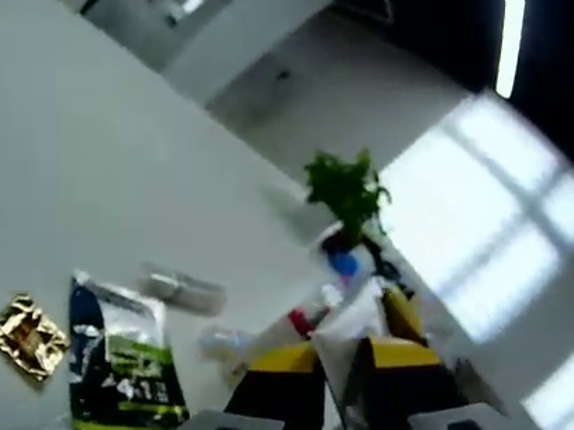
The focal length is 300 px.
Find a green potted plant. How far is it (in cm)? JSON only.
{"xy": [348, 189], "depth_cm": 110.4}
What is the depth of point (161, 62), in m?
0.926
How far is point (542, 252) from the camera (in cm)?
192.3
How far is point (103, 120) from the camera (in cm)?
40.7
